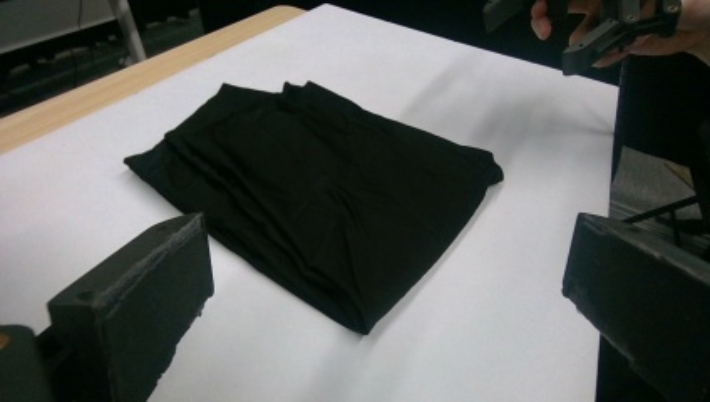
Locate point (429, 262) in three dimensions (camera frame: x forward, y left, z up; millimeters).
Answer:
(276, -56, -46)

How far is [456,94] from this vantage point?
18.50 inches

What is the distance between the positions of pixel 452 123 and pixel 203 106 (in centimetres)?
28.3

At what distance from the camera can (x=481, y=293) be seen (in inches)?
10.75

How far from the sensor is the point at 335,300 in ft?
0.83

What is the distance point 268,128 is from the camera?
1.207 ft

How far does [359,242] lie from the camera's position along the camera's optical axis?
0.930 ft

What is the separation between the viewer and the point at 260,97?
1.377 ft

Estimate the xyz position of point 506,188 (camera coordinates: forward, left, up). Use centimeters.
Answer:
(35.5, -14.8, 1.3)

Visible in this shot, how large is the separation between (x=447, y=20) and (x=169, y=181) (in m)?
0.95

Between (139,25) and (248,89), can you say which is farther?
(139,25)

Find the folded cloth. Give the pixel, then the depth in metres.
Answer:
(320, 188), 0.317 metres

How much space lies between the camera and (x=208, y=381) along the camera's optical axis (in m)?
0.22

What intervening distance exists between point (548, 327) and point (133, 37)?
6.551 feet

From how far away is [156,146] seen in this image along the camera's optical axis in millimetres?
337

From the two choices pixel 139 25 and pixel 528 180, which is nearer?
pixel 528 180

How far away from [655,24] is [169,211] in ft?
1.29
